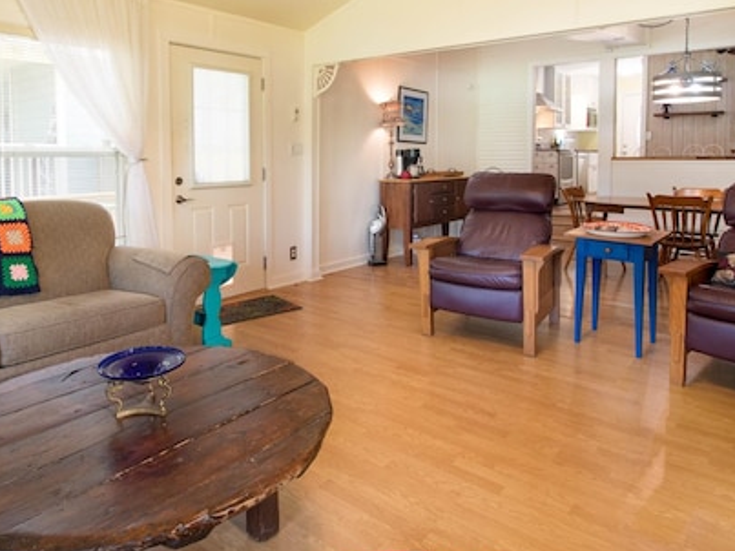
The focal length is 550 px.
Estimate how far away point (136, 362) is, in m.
1.678
